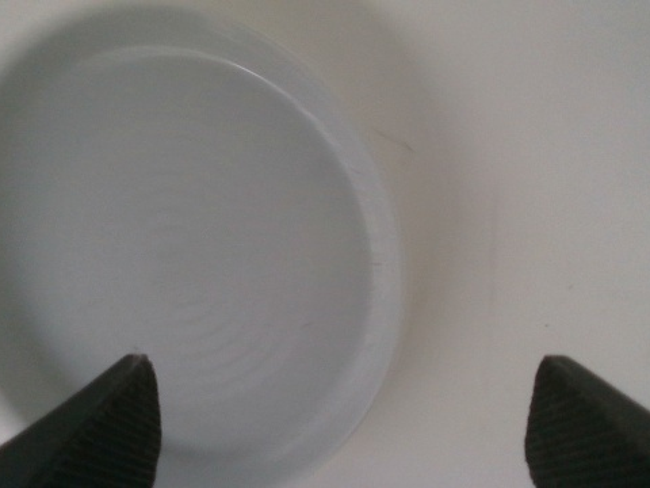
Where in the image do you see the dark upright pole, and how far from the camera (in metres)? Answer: This photo doesn't show any dark upright pole.
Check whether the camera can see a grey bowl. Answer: yes
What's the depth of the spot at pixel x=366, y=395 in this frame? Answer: 0.228 m
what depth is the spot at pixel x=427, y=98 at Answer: 0.210 m
